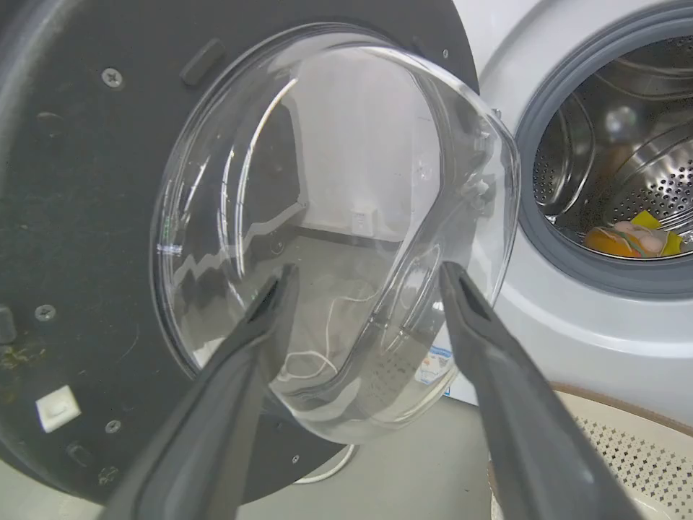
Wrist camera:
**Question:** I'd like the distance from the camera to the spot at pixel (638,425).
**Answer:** 472 millimeters

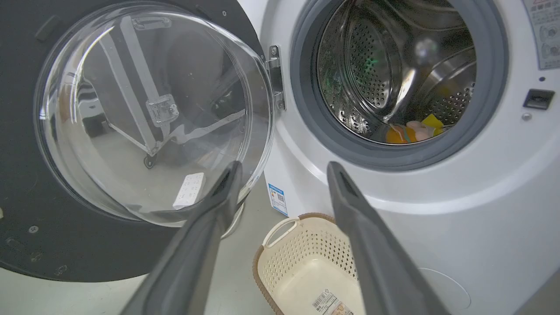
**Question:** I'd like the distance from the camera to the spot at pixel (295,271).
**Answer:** 583 millimeters

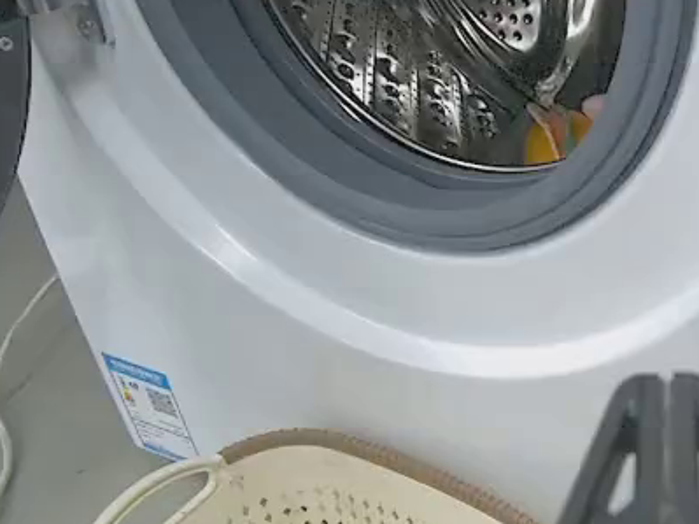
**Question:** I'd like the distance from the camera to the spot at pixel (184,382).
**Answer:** 749 millimeters

